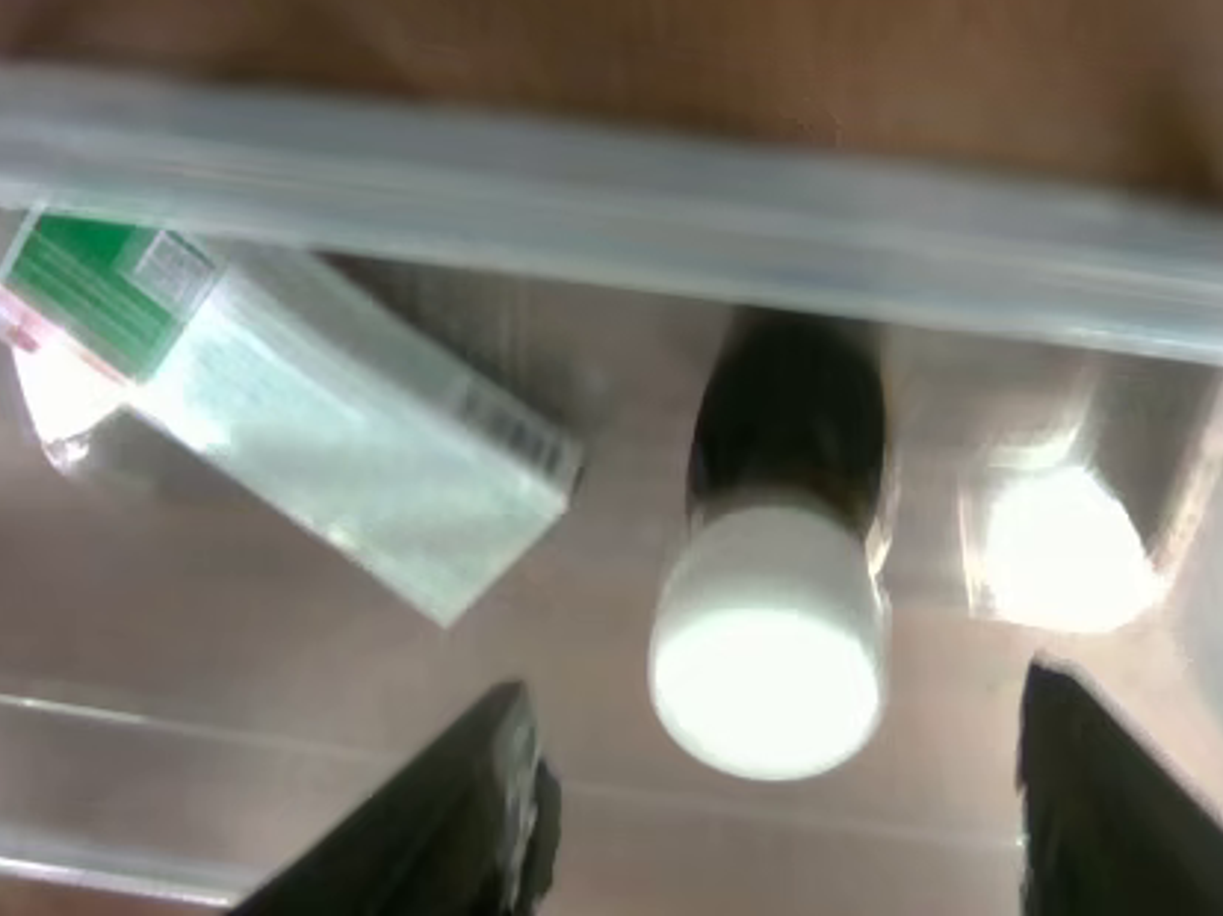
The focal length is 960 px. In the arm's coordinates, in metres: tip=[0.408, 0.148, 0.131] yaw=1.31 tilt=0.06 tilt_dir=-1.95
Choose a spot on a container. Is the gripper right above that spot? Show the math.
Container: pixel (122, 684)
Spot straight below the gripper: (753, 579)
Gap right in the picture ~ -0.199 m
Gap up in the picture ~ -0.133 m
Picture right, in the arm's axes = (cos(yaw), sin(yaw)) = (cos(1.31), sin(1.31)) = (0.258, 0.966)
Picture up, in the arm's axes = (-sin(yaw), cos(yaw)) = (-0.966, 0.258)
Move = gap right * picture right + gap up * picture up = -0.199 * (0.258, 0.966) + (-0.133) * (-0.966, 0.258) = (0.077, -0.227) m
Target = tip + move = (0.408, 0.148) + (0.077, -0.227) = (0.485, -0.079) m
Distance to move = sqrt(0.077**2 + (-0.227)**2) = 0.240 m
Lined up (within 0.02 m)? 0.240 >= 0.02, so no
